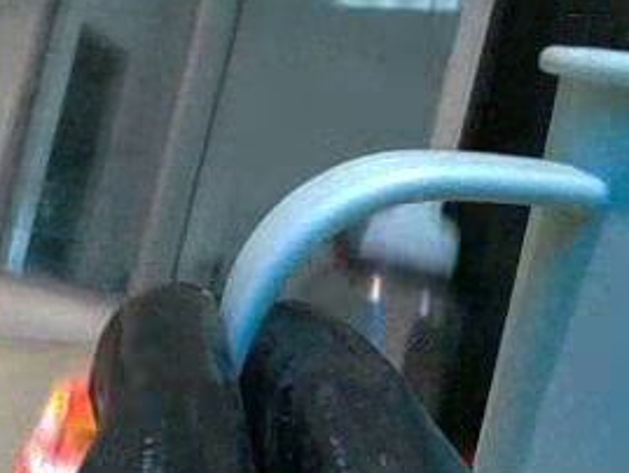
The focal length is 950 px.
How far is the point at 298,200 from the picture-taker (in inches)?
3.62

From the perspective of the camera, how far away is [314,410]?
72mm

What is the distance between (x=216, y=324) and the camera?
0.08 m

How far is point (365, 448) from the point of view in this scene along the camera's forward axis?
6.7 centimetres

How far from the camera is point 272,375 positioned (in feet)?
0.26

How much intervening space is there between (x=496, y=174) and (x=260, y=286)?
0.03m

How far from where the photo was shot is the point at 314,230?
90 mm

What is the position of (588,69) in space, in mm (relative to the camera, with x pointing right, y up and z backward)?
(30, 19, -112)

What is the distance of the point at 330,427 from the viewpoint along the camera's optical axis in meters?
0.07

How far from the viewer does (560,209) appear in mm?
118

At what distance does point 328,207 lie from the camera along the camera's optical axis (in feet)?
0.30

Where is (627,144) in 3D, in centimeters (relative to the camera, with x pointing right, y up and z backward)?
(3.4, 1.0, -11.1)

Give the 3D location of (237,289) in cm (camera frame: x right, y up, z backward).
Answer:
(-0.7, -0.5, -8.9)
